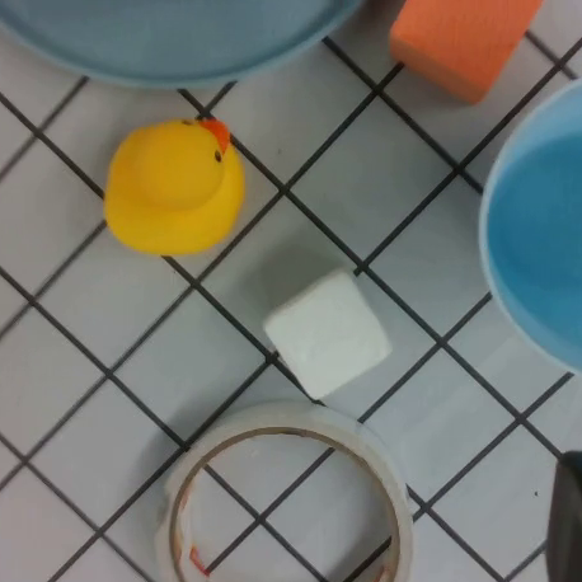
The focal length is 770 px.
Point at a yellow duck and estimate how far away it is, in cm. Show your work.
Pixel: (172, 189)
Edge pixels: (106, 188), (244, 188)
Apparent size = 244 − 106 = 138 px
Actual size ≈ 4.8 cm
Depth = focal length × actual size ÷ apparent size = 770 × 4.8 ÷ 138 = 26.8 cm
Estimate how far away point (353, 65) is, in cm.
28.1
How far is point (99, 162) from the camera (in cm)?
29.4
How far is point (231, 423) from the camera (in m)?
0.28
